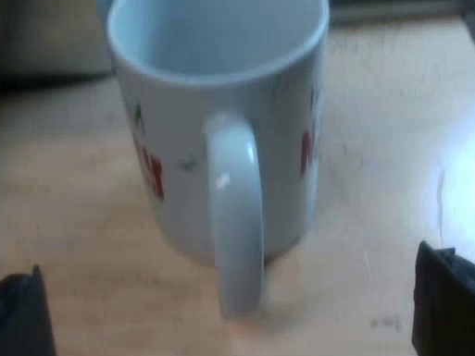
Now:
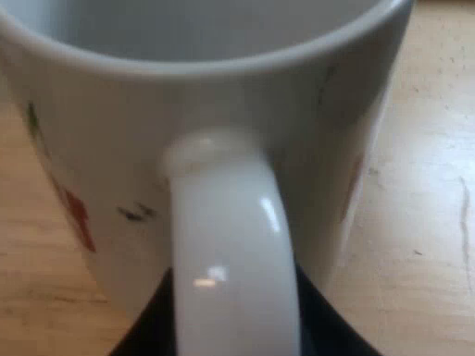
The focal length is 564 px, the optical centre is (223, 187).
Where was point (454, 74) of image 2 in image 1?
[436, 80]
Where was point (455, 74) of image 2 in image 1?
[436, 80]
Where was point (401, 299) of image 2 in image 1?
[384, 257]
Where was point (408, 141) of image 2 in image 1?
[394, 136]
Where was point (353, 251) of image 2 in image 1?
[344, 224]
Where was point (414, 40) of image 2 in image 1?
[401, 55]
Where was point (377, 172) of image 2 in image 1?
[366, 162]
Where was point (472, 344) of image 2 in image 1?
hidden
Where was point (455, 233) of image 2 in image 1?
[432, 205]
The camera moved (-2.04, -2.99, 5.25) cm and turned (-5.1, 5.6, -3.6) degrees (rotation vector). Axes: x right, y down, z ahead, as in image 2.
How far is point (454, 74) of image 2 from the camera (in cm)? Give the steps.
In image 1: (436, 80)
Lens distortion: small
Without the rotation = (436, 80) rotated by (5.1, -5.6, 3.6) degrees = (386, 43)
Shift in x = 386 - 454 = -68 px
Pixels from centre = 386 - 223 = 163 px
Depth = (focal length * move right - pixels from centre * move ahead) / shift = (564 * (-2.04) - 163 * 5.25) / (-68) = (-1150.56 - 855.75) / (-68) = -2006.31 / (-68) = 29.5 cm
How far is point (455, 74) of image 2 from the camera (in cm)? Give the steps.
In image 1: (436, 80)
Lens distortion: small
Without the rotation = (436, 80) rotated by (5.1, -5.6, 3.6) degrees = (386, 43)
Shift in x = 386 - 455 = -69 px
Pixels from centre = 386 - 223 = 163 px
Depth = (focal length * move right - pixels from centre * move ahead) / shift = (564 * (-2.04) - 163 * 5.25) / (-69) = (-1150.56 - 855.75) / (-69) = -2006.31 / (-69) = 29.1 cm
